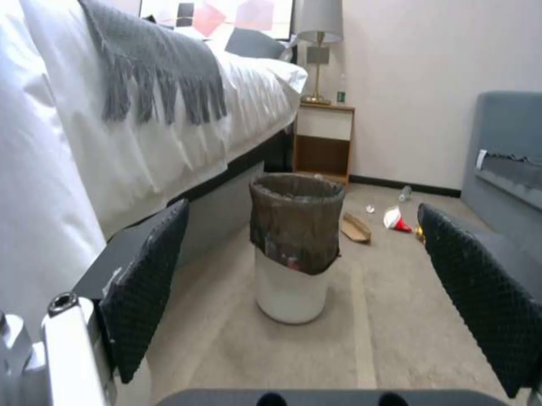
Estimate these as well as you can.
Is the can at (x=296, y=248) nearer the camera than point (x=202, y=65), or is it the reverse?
The can at (x=296, y=248) sits closer.
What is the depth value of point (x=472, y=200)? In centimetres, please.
Roughly 170.8 cm.
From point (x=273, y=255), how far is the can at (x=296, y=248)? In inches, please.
Roughly 2.1 in in a straight line.
